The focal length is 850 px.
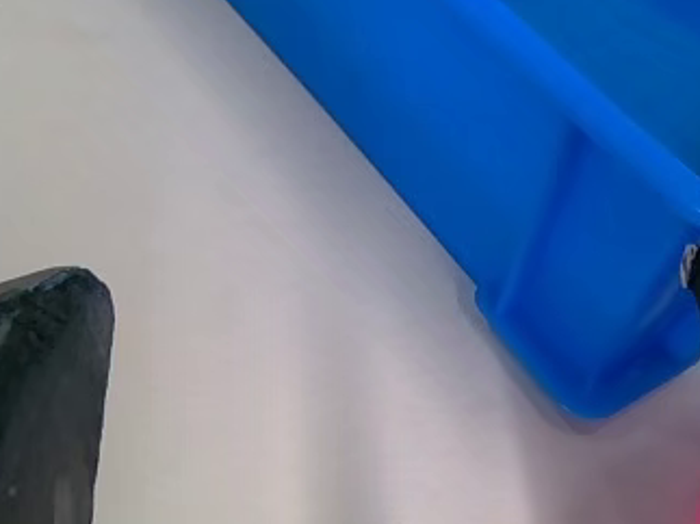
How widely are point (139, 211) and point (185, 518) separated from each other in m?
0.099

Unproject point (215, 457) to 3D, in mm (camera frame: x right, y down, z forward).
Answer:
(-33, 48, 208)

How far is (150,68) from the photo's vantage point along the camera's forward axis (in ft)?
0.978

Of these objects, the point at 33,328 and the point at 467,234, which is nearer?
the point at 33,328

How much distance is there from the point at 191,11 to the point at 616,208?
0.650ft

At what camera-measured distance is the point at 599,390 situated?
0.703ft

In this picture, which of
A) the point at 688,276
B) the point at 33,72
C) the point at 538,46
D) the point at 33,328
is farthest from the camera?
the point at 33,72

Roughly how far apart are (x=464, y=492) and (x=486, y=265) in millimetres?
64

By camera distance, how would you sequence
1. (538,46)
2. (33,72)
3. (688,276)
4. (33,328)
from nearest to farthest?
(33,328) → (688,276) → (538,46) → (33,72)

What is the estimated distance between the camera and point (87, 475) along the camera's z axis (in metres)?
0.084

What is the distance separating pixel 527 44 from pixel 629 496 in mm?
112

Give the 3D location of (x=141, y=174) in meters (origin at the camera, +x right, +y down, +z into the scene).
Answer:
(-0.065, -0.027, 0.266)

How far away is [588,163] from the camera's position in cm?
18.4

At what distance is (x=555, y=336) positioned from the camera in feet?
0.728

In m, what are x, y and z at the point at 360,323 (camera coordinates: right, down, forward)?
(0.003, 0.017, 0.237)

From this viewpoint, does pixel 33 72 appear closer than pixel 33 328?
No

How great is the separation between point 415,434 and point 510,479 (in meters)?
0.026

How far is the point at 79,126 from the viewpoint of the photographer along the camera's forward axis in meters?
0.277

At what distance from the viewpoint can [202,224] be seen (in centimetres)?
25.6

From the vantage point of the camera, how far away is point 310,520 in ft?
0.658

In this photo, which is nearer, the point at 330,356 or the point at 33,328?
the point at 33,328

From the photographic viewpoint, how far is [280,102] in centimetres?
29.2
